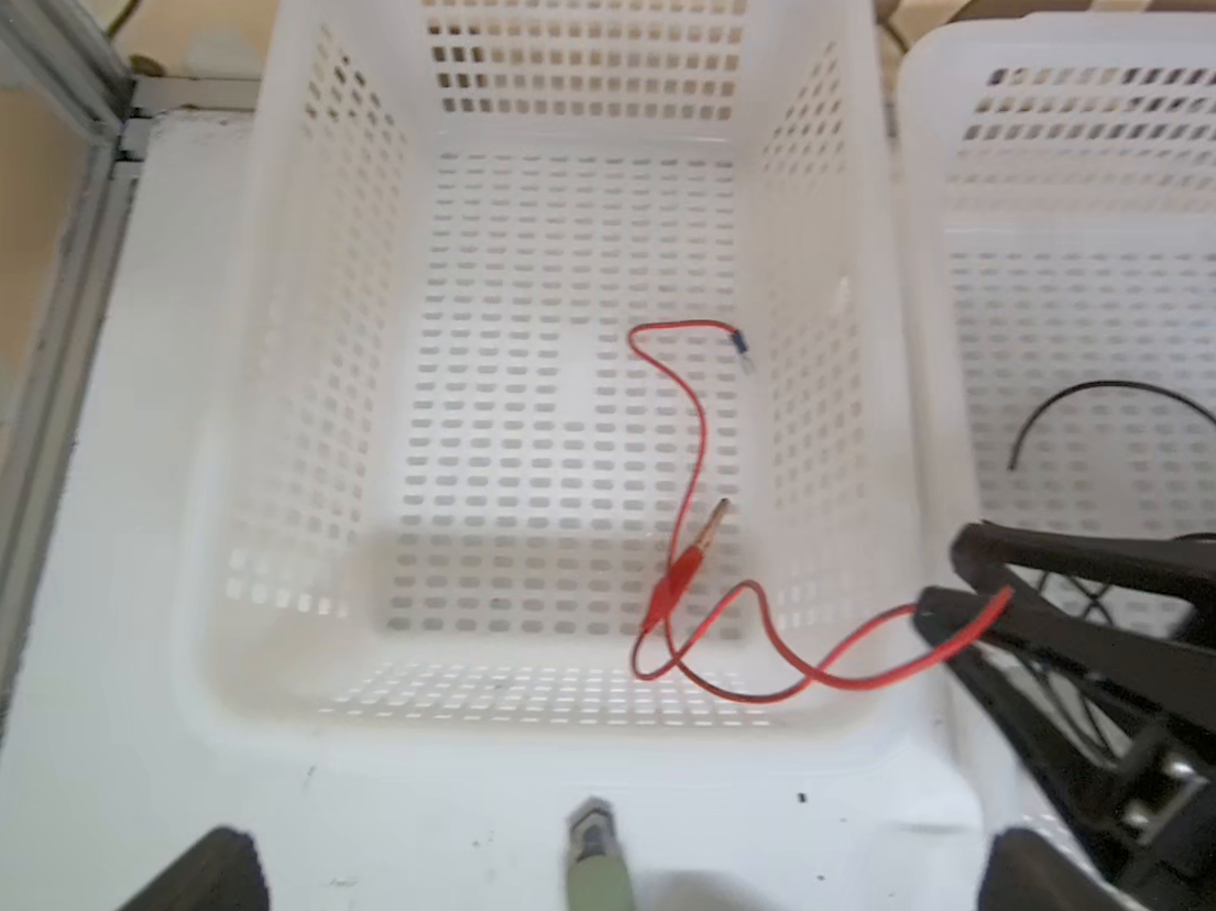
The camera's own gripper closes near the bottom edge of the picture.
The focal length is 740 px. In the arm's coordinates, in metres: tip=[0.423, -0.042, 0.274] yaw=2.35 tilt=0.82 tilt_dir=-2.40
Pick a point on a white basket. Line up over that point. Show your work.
White basket: at (572, 121)
Going straight down, the gripper lands at: (600, 786)
Offset right in the image ≈ -0.018 m
Offset up in the image ≈ 0.327 m
Image right, in the arm's axes = (cos(yaw), sin(yaw)) = (cos(2.35), sin(2.35)) = (-0.703, 0.711)
Image up, in the arm's axes = (-sin(yaw), cos(yaw)) = (-0.711, -0.703)
Move = offset right × image right + offset up × image up = -0.018 × (-0.703, 0.711) + 0.327 × (-0.711, -0.703) = (-0.220, -0.243) m
Target = tip + move = (0.423, -0.042) + (-0.220, -0.243) = (0.203, -0.285) m
Length of the move = √((-0.220)² + (-0.243)²) = 0.328 m
Lined up already (within 0.02 m)? 0.328 ≥ 0.02, so no
